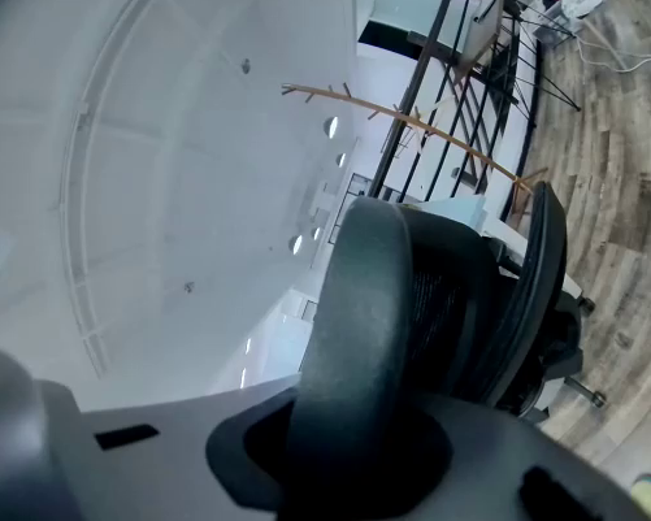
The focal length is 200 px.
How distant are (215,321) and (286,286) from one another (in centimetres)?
286.6

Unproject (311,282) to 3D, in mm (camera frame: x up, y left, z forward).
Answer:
(-851, 556, 7486)

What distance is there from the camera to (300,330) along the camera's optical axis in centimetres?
696.0

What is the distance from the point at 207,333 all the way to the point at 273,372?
4.972 m

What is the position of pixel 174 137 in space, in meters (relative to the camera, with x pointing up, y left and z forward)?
(1.750, 2.092, 2.136)

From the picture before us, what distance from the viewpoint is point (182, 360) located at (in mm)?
2438

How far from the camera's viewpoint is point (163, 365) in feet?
7.039

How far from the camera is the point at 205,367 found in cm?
262.2

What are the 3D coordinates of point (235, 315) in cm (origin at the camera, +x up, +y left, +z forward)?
(-119.7, 202.1, 407.1)

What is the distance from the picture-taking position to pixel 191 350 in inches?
106.25

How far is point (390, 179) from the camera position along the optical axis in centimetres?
766.7

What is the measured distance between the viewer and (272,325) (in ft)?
23.018

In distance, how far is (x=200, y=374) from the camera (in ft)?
8.016

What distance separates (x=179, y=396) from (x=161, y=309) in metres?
1.550

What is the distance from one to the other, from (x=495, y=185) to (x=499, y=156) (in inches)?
14.37

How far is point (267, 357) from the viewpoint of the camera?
279.68 inches
